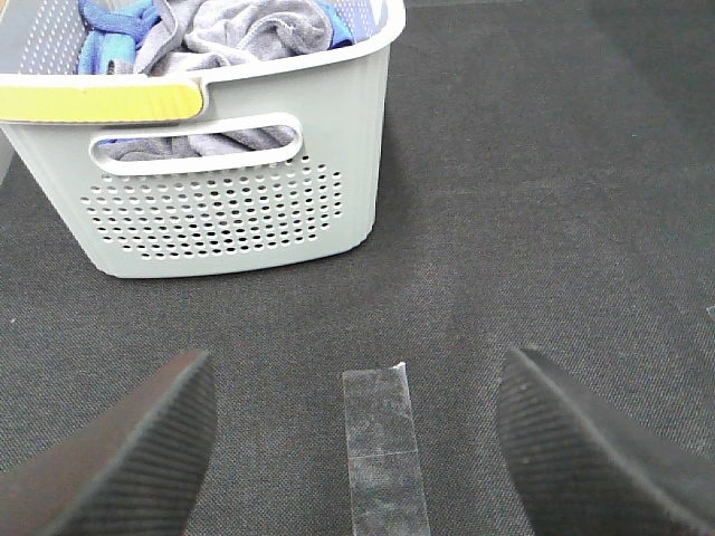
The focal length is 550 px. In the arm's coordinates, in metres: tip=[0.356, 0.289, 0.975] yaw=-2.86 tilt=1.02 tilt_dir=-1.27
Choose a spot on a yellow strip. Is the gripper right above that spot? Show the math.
Yellow strip: at (101, 103)
Going straight down, the gripper lands: below the picture
Offset right in the picture ≈ -0.131 m
Offset up in the picture ≈ 0.184 m
Picture right, in the arm's axes = (cos(yaw), sin(yaw)) = (cos(-2.86), sin(-2.86)) = (-0.961, -0.278)
Picture up, in the arm's axes = (-sin(yaw), cos(yaw)) = (0.278, -0.961)
Move = offset right * picture right + offset up * picture up = -0.131 * (-0.961, -0.278) + 0.184 * (0.278, -0.961) = (0.177, -0.140) m
New position = tip + move = (0.356, 0.289) + (0.177, -0.140) = (0.533, 0.149) m
Length of the move = sqrt(0.177^2 + (-0.140)^2) = 0.226 m
Lined up (within 0.02 m)? 0.226 >= 0.02, so no
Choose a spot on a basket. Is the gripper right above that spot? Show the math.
Basket: at (222, 213)
Going straight down, the gripper lands: below the picture
Offset right in the picture ≈ -0.089 m
Offset up in the picture ≈ 0.196 m
Picture right, in the arm's axes = (cos(yaw), sin(yaw)) = (cos(-2.86), sin(-2.86)) = (-0.961, -0.278)
Picture up, in the arm's axes = (-sin(yaw), cos(yaw)) = (0.278, -0.961)
Move = offset right * picture right + offset up * picture up = -0.089 * (-0.961, -0.278) + 0.196 * (0.278, -0.961) = (0.140, -0.164) m
New position = tip + move = (0.356, 0.289) + (0.140, -0.164) = (0.496, 0.125) m
Length of the move = sqrt(0.140^2 + (-0.164)^2) = 0.216 m
Lined up (within 0.02 m)? 0.216 >= 0.02, so no
